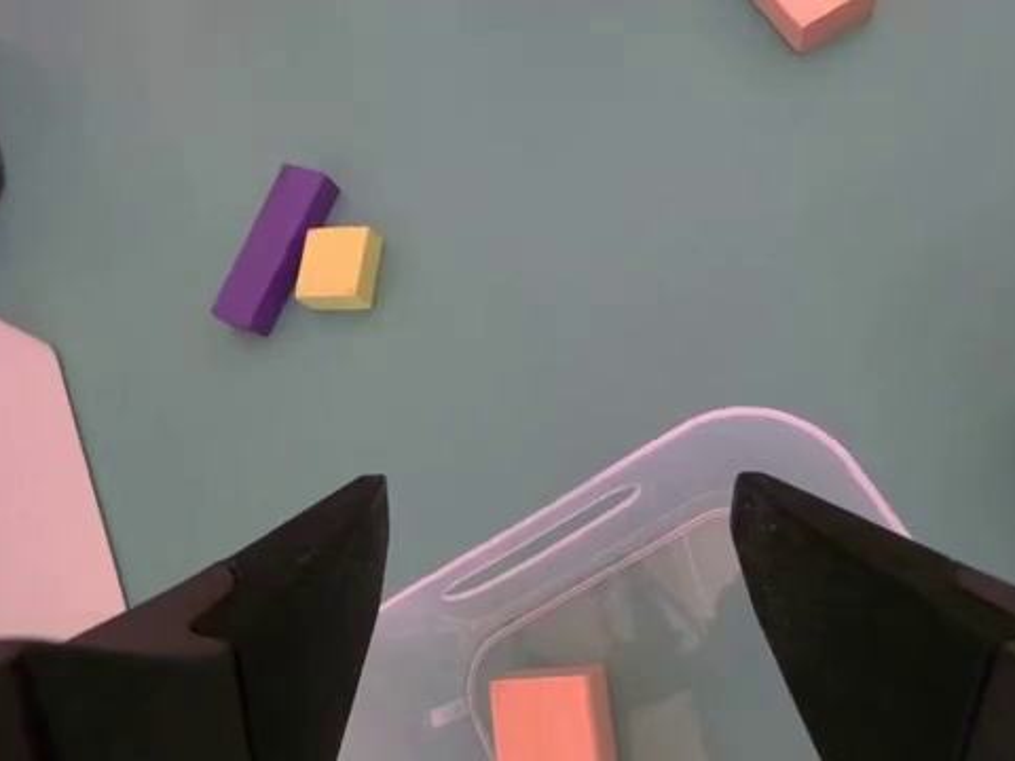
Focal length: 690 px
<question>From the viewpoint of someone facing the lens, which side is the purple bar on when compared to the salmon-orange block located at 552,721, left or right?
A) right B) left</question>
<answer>A) right</answer>
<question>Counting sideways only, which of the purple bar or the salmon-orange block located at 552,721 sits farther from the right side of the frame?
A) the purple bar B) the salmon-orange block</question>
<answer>A) the purple bar</answer>
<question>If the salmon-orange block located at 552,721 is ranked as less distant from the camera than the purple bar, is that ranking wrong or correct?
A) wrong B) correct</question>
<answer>B) correct</answer>
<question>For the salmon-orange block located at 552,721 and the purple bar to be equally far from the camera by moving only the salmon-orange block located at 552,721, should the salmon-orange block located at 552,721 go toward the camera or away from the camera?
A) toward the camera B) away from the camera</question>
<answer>B) away from the camera</answer>
